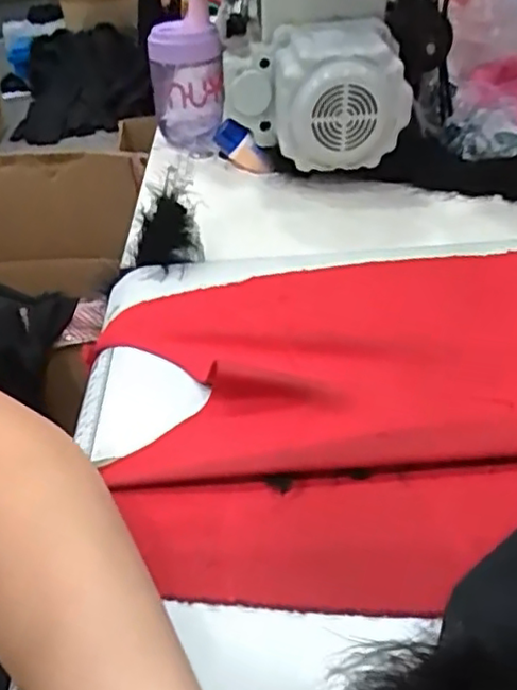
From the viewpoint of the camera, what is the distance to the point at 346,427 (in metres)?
0.405

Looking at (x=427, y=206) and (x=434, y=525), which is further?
(x=427, y=206)

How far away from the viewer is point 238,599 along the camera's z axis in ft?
0.996

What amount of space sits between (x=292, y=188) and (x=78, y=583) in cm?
55.9

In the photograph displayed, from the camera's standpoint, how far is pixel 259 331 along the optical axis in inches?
18.76

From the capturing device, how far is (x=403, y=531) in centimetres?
33.2

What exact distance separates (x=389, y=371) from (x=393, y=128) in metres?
0.318

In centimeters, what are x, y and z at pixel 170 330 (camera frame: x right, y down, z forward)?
(-6.3, -0.9, 50.3)

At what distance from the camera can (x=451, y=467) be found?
37.1 centimetres

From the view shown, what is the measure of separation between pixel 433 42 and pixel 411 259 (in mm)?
278

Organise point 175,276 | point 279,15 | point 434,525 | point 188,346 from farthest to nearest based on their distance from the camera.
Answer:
point 279,15
point 175,276
point 188,346
point 434,525

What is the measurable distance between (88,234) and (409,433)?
1269 mm

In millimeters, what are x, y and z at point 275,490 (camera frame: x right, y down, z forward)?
(8, 75, 360)

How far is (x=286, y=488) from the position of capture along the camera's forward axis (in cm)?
36.1

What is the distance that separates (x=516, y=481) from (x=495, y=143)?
1.467ft

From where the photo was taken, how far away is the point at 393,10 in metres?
0.722

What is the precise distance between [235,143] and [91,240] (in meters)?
0.842

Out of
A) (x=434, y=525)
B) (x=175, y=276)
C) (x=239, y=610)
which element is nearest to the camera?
(x=239, y=610)

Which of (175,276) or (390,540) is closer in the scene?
(390,540)

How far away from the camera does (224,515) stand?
347 millimetres

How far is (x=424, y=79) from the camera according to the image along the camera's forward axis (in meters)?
0.797

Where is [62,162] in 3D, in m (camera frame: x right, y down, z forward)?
(-0.417, -0.380, 1.507)

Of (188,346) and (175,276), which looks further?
(175,276)
